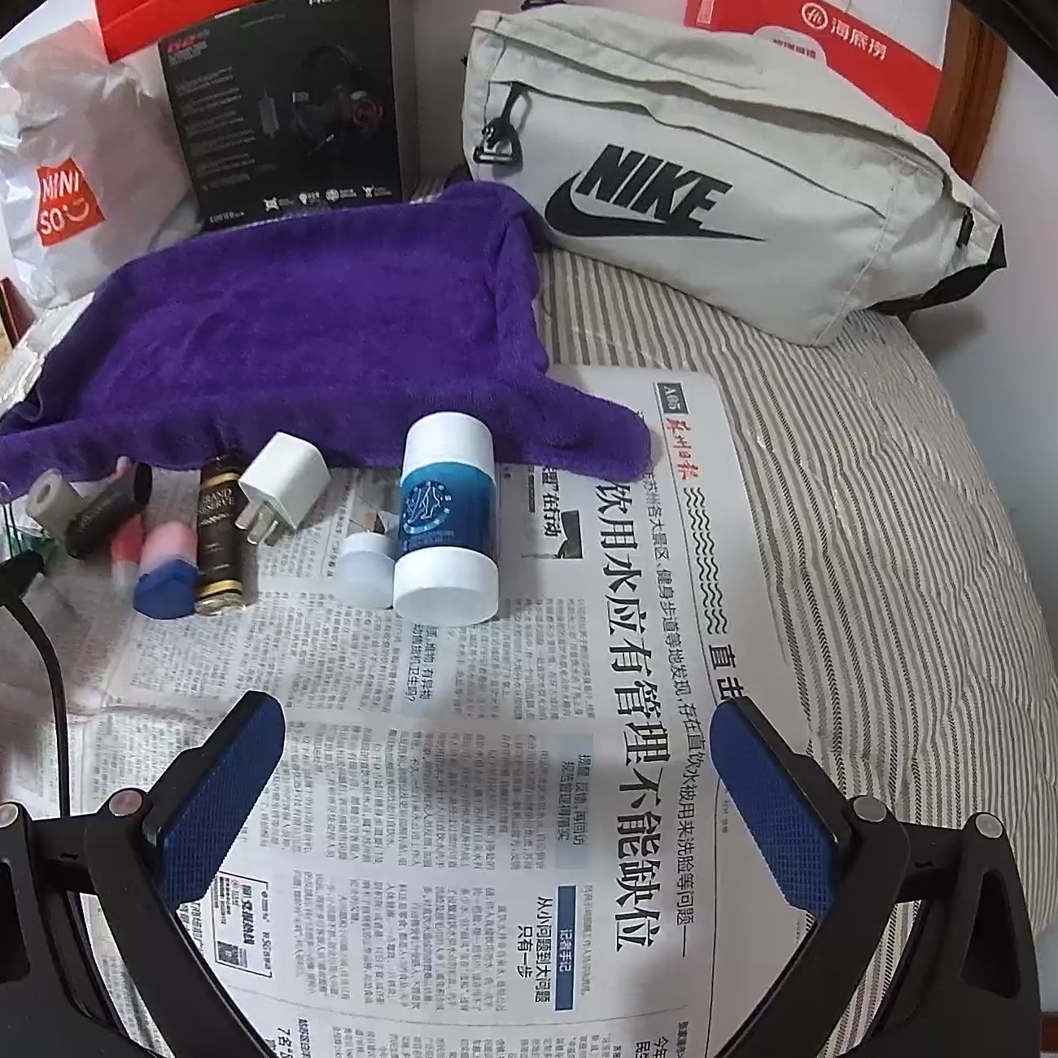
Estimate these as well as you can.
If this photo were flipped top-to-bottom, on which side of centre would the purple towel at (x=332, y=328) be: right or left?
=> left
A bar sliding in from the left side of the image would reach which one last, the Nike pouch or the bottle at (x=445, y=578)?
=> the Nike pouch
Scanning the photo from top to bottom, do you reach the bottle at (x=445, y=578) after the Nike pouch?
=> yes
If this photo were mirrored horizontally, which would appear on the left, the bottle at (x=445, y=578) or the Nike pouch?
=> the Nike pouch
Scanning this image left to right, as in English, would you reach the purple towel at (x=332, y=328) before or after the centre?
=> before
